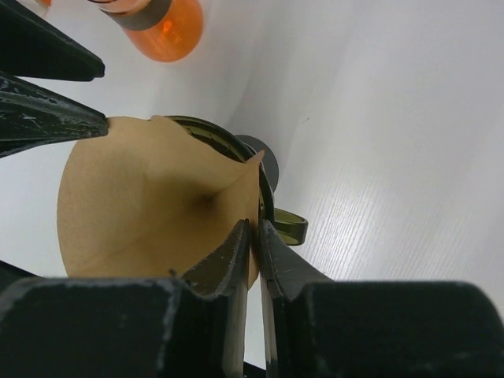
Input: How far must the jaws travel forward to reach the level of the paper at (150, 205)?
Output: 2.7 centimetres
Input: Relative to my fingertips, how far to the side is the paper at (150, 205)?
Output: Left 6.1 centimetres
